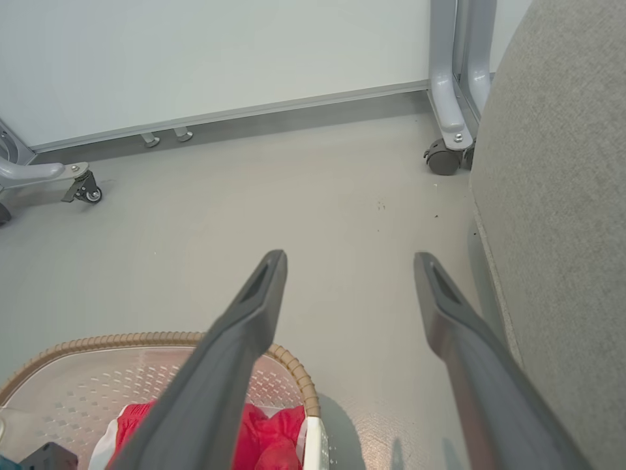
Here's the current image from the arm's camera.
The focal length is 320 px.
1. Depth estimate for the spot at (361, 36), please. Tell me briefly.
Depth: 55.3 centimeters.
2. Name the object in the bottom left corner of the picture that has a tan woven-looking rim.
A laundry-style basket
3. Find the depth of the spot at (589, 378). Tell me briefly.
Looks like 14.4 centimeters.
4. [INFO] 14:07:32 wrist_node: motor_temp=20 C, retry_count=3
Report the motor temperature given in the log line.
20 C
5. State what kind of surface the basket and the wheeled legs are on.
They are on a smooth, light grey floor.
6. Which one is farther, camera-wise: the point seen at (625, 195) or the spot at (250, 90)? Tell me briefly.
The spot at (250, 90) is the farther one.
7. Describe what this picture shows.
A gripper's two grey fingers reach over a smooth floor, with a basket holding red and white fabric-like items at the lower left, a grey upholstered surface on the right, and a white panel on wheeled legs at the back.
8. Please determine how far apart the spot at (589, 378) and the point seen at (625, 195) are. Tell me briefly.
Looks like 9.1 centimeters.
